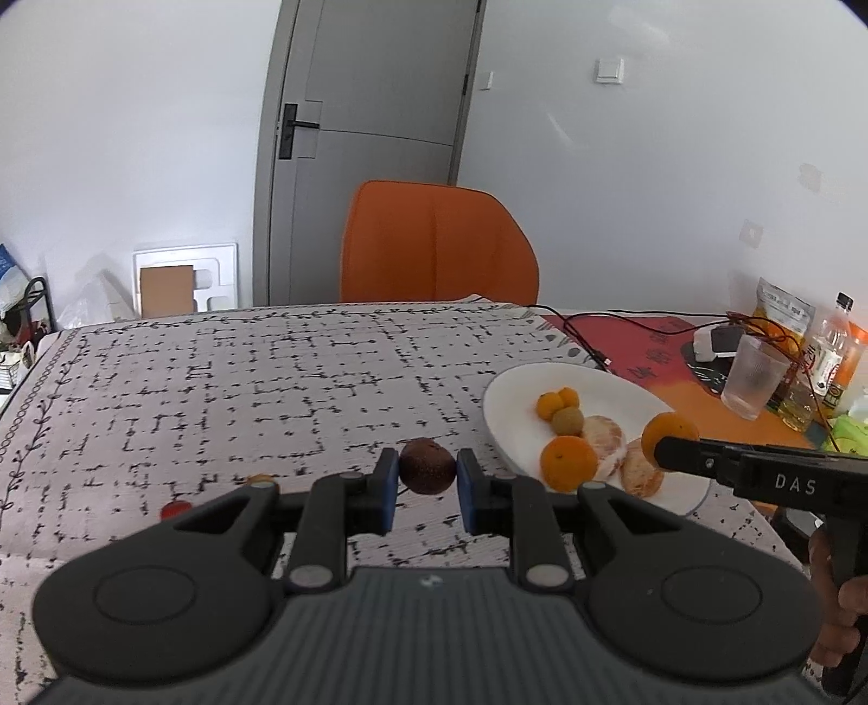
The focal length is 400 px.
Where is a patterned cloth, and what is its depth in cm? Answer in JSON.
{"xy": [131, 417], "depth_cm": 26.7}
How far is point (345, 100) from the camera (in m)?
1.356
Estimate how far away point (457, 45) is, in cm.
138.8
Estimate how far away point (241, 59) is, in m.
1.093
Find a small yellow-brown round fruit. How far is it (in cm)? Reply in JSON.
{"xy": [664, 424], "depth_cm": 20.8}
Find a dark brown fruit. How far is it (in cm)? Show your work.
Pixel: (426, 466)
Edges: (427, 438), (427, 494)
Apparent span = 494 - 438 = 56 px
True span ~ 2.1 cm
Distance = focal length * true span / apparent span = 400 * 2.1 / 56 = 15.0 cm
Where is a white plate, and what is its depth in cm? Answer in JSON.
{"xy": [519, 434], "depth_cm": 32.5}
